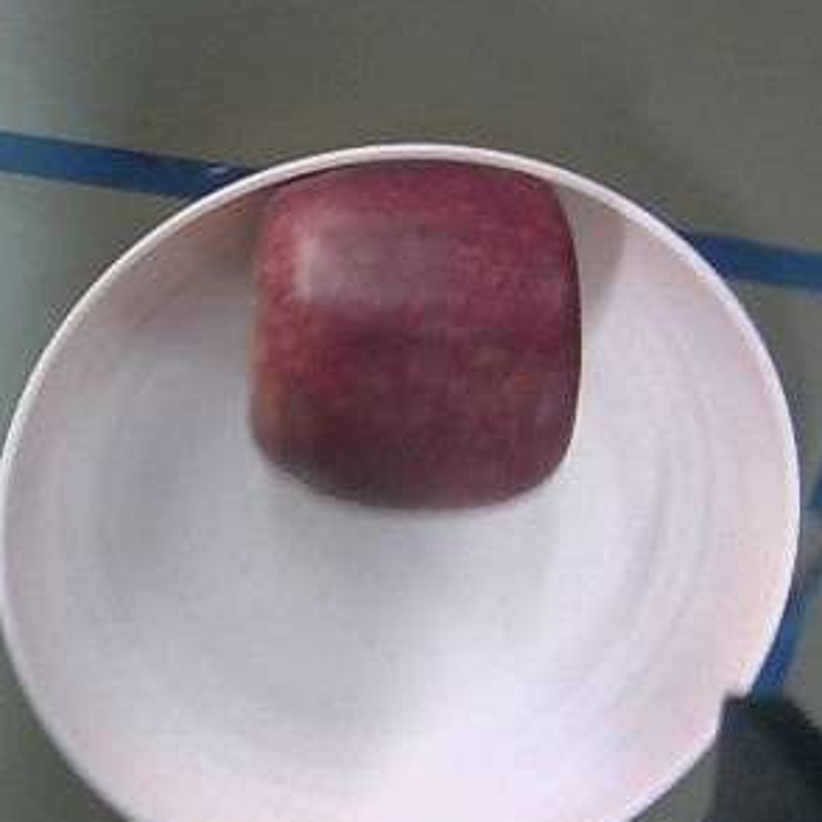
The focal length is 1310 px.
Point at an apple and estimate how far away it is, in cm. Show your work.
Position in the image: (415, 311)
Endpoints: (415, 160), (415, 507)
Size in the image = 507 - 160 = 347 px
Physical size ≈ 7.1 cm
Distance from the camera = focal length * physical size / size in the image = 1310 * 7.1 / 347 = 26.8 cm
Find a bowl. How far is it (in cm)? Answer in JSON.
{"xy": [348, 703], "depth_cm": 36.4}
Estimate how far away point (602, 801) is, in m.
0.347
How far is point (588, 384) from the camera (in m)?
0.331
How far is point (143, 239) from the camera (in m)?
0.297
